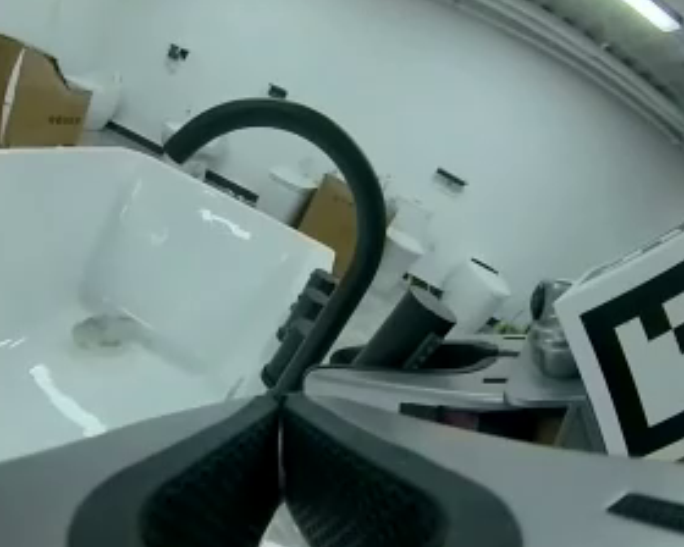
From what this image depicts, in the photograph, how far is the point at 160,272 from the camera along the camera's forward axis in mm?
983

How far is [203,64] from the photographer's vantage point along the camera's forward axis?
298.2cm

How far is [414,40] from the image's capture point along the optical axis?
113.78 inches

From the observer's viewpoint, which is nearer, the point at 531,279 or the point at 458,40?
the point at 458,40

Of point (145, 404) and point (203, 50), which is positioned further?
point (203, 50)

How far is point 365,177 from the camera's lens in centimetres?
27.4

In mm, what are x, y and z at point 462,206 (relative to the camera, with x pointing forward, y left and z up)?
(3325, -1114, 591)

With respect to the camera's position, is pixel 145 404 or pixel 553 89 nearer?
pixel 145 404

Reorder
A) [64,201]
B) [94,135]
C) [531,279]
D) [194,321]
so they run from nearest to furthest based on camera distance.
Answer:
[64,201] < [194,321] < [94,135] < [531,279]

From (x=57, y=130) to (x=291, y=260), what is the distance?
2308 millimetres

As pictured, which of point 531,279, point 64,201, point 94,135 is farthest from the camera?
point 531,279

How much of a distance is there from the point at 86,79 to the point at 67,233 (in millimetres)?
2913

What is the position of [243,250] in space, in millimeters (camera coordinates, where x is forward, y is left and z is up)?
(1028, 282, 63)

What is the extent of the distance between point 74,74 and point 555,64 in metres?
4.810

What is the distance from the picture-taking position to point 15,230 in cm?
62.1

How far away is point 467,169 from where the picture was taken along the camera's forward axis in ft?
10.574

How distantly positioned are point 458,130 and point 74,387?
3.302m

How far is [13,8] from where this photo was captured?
1.811 m

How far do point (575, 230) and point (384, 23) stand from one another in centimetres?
262.2

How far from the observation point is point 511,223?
131.88 inches

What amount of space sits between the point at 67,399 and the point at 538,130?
3753 millimetres

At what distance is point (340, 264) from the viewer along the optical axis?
2672mm

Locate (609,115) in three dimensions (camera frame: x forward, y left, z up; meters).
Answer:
(3.012, -2.596, 1.379)
